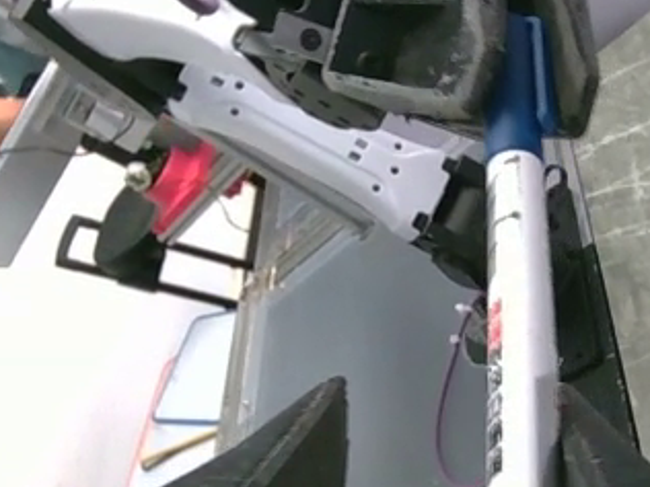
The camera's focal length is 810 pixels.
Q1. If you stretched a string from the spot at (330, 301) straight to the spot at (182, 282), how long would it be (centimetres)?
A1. 126.8

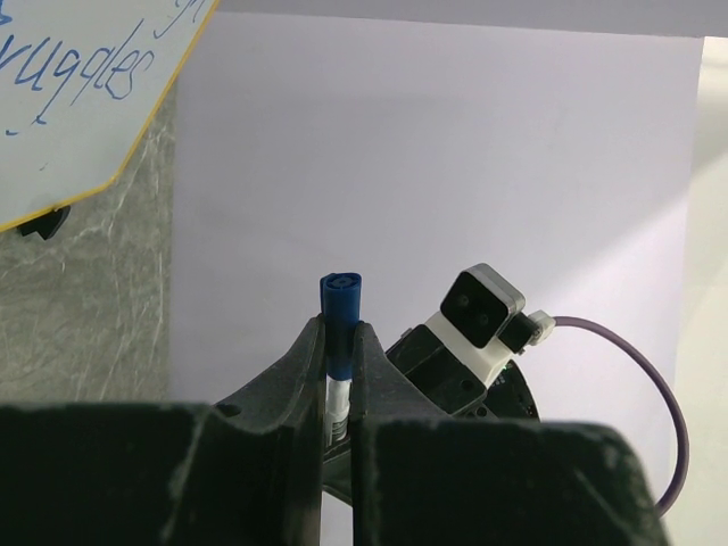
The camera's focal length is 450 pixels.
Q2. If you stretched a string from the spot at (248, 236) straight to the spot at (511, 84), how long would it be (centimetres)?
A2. 50.5

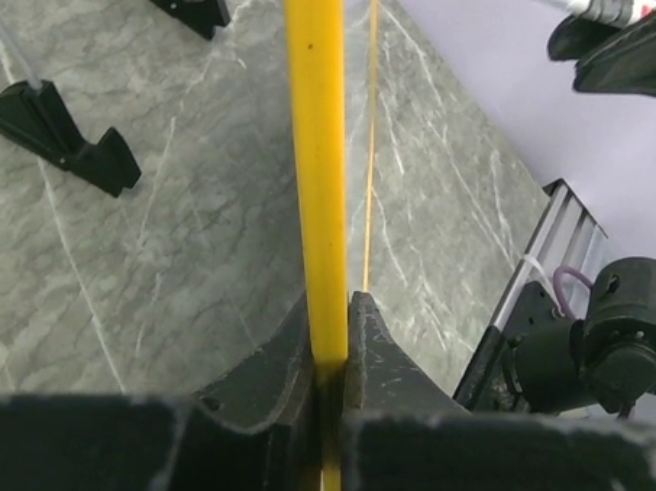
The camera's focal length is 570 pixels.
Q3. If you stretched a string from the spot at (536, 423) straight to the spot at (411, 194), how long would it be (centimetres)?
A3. 44.2

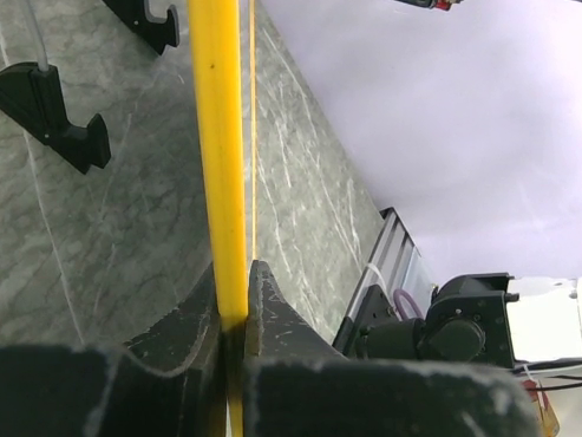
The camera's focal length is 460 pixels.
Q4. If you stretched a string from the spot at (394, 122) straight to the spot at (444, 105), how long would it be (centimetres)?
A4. 6.7

